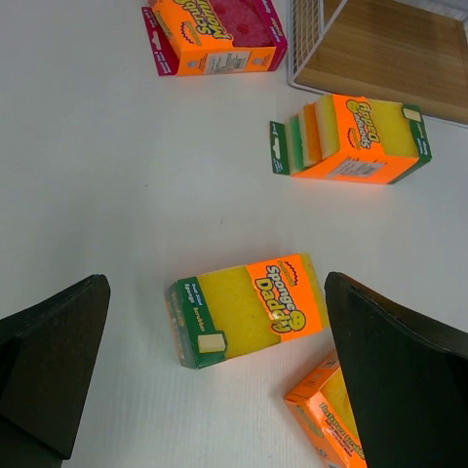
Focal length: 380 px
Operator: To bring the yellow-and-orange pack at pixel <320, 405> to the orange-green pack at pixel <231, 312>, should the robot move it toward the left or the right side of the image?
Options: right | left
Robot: left
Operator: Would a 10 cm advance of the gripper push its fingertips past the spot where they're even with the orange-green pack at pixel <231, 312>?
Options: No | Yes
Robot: Yes
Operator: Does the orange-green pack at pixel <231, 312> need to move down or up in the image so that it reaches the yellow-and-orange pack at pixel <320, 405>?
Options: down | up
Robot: down
